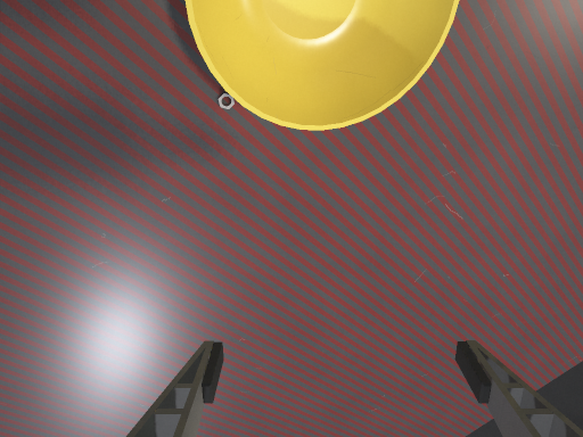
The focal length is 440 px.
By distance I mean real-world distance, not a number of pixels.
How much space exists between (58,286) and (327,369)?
0.278 m

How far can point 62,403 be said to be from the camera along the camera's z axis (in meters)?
0.410

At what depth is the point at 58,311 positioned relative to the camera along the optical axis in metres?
0.351

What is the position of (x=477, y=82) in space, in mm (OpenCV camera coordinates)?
(136, -100, 319)

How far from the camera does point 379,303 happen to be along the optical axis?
0.429 meters

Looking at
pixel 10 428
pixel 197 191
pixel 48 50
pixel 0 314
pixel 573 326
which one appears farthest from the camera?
pixel 573 326

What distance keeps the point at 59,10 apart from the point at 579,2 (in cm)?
33.5

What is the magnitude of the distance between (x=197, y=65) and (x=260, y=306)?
218mm

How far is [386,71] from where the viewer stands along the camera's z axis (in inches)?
10.60

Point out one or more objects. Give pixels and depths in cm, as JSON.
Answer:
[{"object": "nut", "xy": [226, 105], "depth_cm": 28.5}]

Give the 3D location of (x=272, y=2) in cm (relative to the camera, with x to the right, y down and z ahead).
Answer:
(-1.1, -12.7, 25.7)

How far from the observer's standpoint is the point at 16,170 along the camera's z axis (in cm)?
28.2

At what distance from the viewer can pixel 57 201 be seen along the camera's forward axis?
0.300m

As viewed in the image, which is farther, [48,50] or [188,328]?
[188,328]

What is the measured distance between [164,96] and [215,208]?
91 mm

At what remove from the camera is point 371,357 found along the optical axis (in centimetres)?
47.5

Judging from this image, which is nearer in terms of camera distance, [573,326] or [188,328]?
[188,328]

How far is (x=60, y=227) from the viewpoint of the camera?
311mm
